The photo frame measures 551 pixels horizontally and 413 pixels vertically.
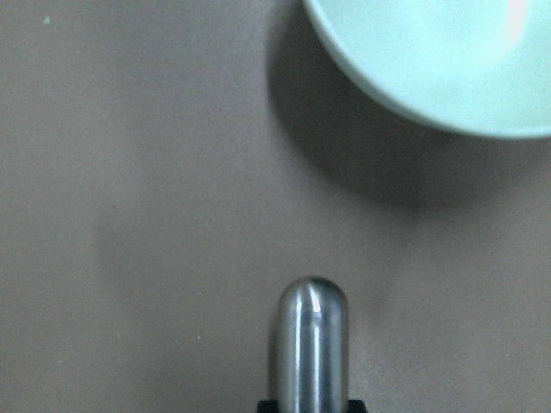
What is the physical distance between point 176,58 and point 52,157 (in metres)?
0.081

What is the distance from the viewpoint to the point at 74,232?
203 millimetres

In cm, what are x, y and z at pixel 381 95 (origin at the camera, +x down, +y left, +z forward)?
(-4.2, -4.0, 15.3)

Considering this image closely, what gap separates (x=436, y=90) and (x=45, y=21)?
197mm

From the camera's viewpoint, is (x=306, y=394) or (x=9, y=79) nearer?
(x=306, y=394)

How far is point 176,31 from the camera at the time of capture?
0.653 feet

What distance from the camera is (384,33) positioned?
189 millimetres

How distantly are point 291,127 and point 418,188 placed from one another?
7.0cm

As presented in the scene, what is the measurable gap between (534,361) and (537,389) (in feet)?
0.047

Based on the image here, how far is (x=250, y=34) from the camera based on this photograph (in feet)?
0.649

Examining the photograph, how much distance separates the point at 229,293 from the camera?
7.92 inches

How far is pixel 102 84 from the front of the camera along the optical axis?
0.201 meters

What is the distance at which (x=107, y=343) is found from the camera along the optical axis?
0.203 metres

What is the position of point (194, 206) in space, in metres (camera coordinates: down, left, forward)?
(0.000, 0.042, 0.201)

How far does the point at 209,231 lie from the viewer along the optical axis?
0.201 meters

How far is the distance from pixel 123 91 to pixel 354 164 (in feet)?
0.399

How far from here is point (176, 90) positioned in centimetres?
20.0

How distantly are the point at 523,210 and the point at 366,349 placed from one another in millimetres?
104

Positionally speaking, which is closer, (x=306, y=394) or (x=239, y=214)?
(x=306, y=394)

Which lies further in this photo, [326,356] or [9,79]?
[9,79]

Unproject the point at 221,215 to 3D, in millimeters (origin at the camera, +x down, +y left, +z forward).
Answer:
(5, 28, 200)
